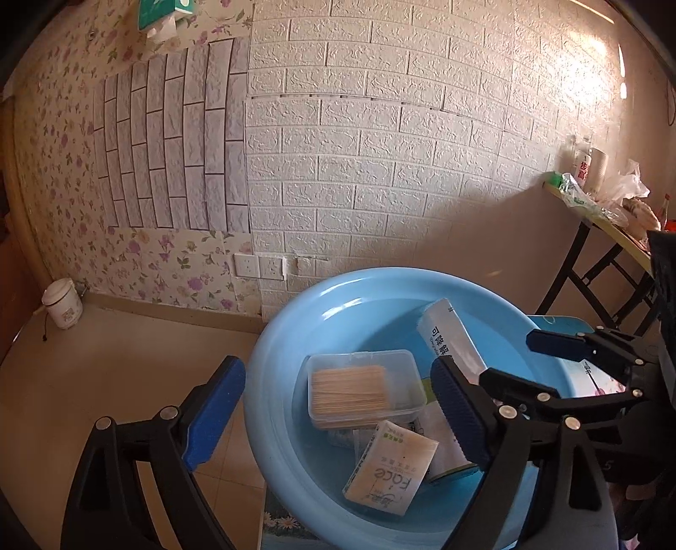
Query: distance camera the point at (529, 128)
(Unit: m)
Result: 0.485 m.
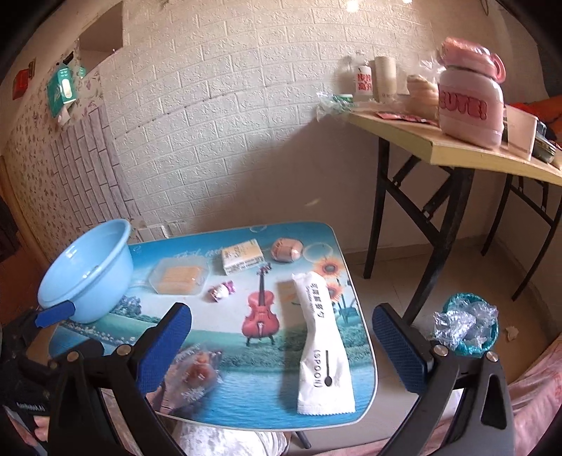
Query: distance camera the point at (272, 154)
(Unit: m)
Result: 0.739 m.
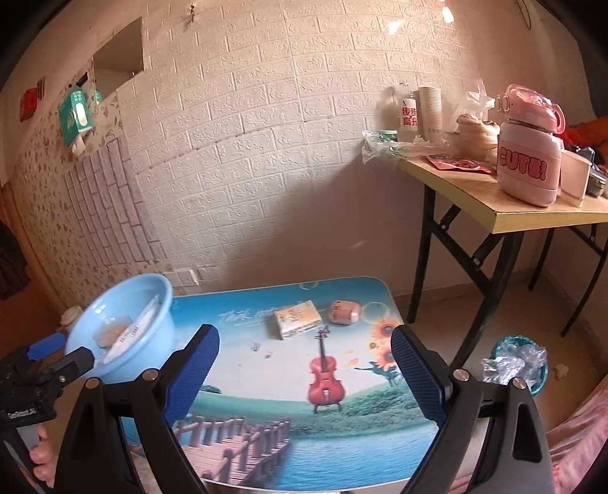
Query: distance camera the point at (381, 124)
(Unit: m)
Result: 0.625 m.
